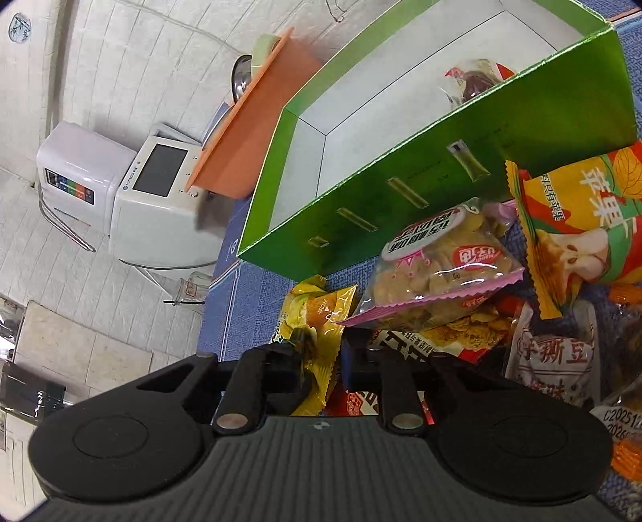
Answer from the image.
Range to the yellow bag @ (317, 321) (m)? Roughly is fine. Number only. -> 0.14
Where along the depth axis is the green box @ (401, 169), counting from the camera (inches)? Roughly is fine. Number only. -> 5
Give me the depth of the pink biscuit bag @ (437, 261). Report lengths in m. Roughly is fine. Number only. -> 0.11
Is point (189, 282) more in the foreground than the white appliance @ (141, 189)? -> nope
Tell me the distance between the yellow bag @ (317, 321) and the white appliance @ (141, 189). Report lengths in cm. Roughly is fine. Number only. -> 65
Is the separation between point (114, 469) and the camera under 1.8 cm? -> nope
